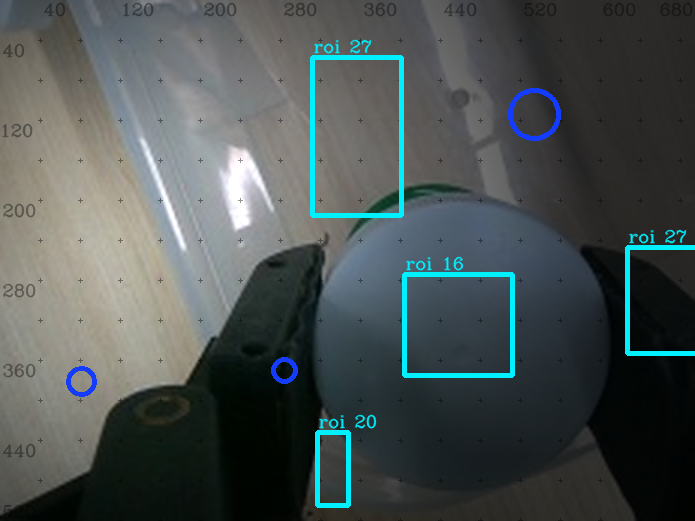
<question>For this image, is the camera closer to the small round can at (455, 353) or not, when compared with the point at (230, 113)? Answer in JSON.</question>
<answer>{"value": true}</answer>
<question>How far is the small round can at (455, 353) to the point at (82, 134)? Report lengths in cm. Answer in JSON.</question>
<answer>{"value_cm": 17.5}</answer>
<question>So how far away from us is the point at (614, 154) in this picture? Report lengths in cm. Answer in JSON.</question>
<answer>{"value_cm": 20.9}</answer>
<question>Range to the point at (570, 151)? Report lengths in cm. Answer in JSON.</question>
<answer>{"value_cm": 20.9}</answer>
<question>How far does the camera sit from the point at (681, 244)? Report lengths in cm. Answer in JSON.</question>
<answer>{"value_cm": 21.0}</answer>
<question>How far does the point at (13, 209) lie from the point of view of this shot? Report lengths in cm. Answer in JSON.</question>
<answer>{"value_cm": 22.0}</answer>
